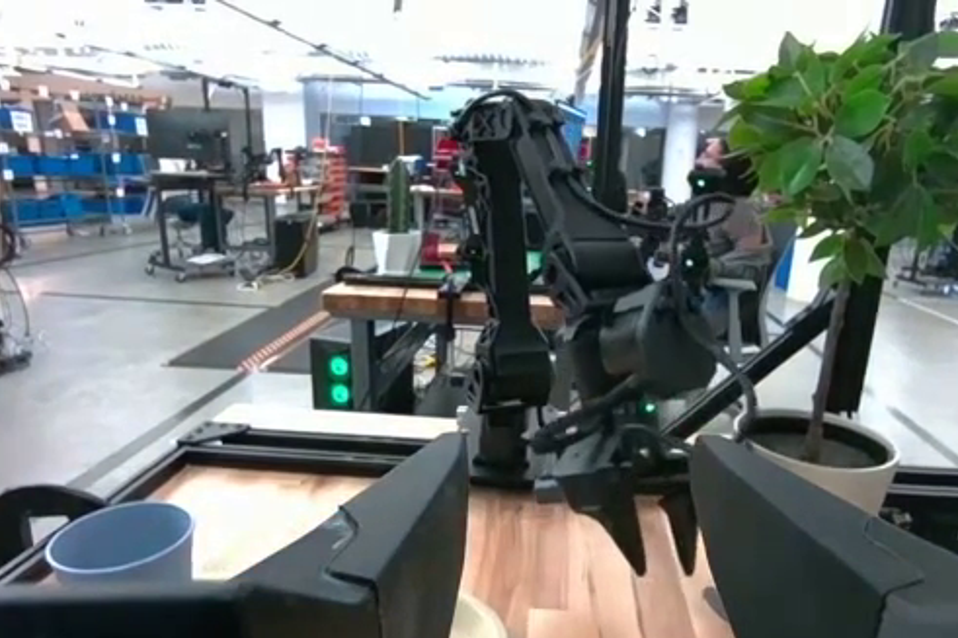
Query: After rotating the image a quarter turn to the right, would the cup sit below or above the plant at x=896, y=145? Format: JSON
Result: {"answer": "above"}
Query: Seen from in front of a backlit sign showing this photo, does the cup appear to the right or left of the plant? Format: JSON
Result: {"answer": "left"}
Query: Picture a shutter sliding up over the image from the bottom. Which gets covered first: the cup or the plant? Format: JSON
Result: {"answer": "the cup"}
